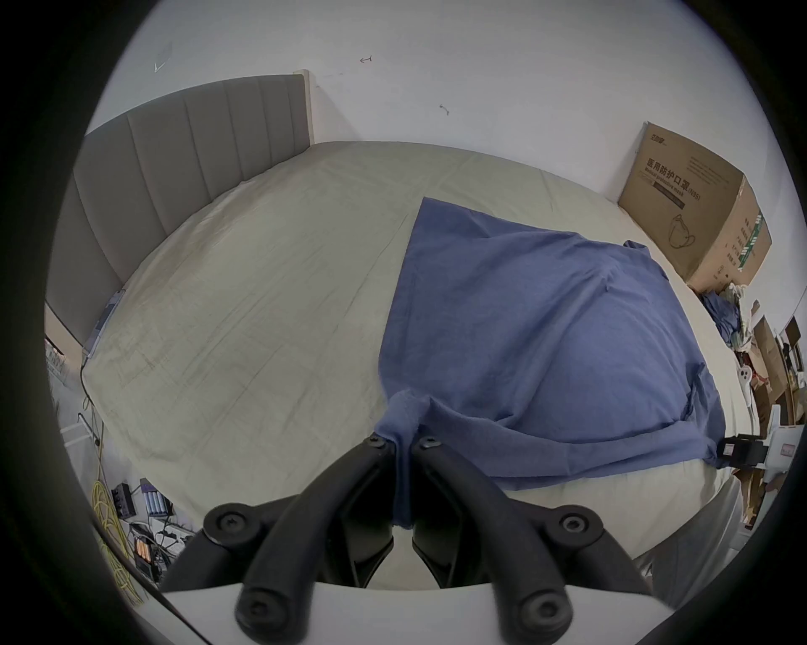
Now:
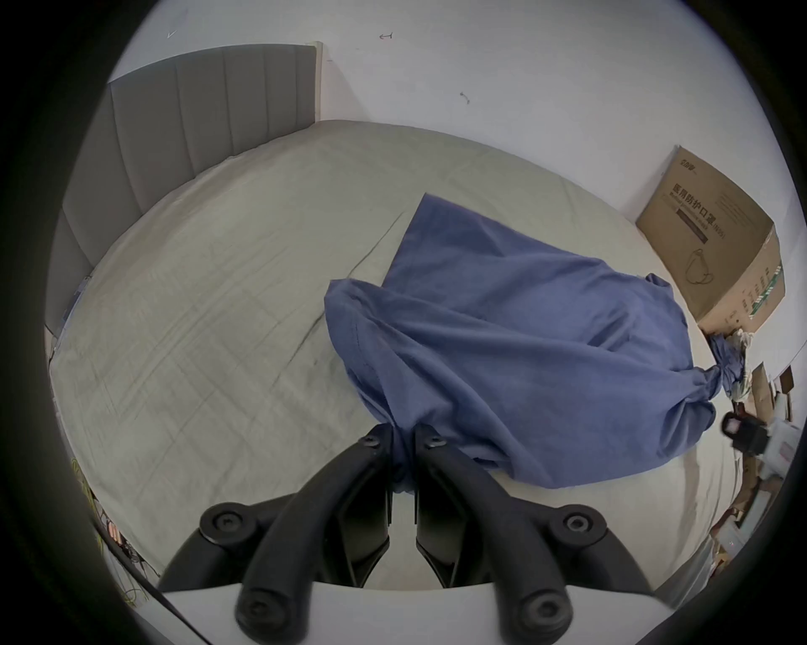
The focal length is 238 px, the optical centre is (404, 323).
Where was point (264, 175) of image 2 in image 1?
[282, 195]
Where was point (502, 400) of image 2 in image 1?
[502, 331]
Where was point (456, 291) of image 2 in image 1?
[457, 264]
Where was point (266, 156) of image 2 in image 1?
[277, 180]
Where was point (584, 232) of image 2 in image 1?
[562, 215]
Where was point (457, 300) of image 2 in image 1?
[458, 269]
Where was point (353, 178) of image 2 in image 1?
[361, 192]
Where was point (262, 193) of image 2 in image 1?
[286, 209]
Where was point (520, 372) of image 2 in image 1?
[512, 312]
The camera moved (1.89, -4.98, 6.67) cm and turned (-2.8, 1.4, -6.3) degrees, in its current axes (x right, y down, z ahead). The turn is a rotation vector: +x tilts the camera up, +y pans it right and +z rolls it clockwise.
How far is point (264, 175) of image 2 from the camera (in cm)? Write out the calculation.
In image 1: (282, 195)
Lens distortion: too large to triangulate
Depth by eye: about 33.6 cm
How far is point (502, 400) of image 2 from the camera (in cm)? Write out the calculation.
In image 1: (502, 331)
Lens distortion: too large to triangulate
Depth by eye: about 16.1 cm
